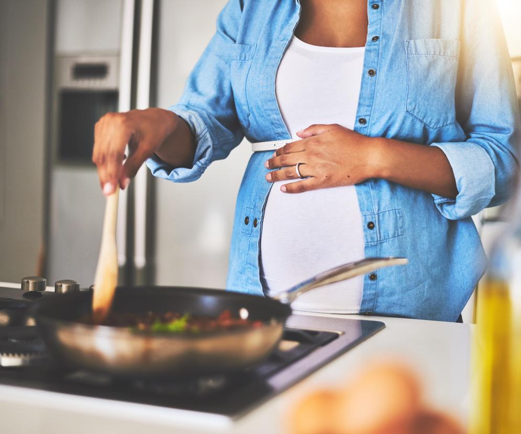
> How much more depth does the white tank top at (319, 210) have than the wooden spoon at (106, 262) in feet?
1.9
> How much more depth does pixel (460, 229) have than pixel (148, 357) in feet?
2.7
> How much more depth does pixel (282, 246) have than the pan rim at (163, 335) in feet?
2.6
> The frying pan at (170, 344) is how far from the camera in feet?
3.2
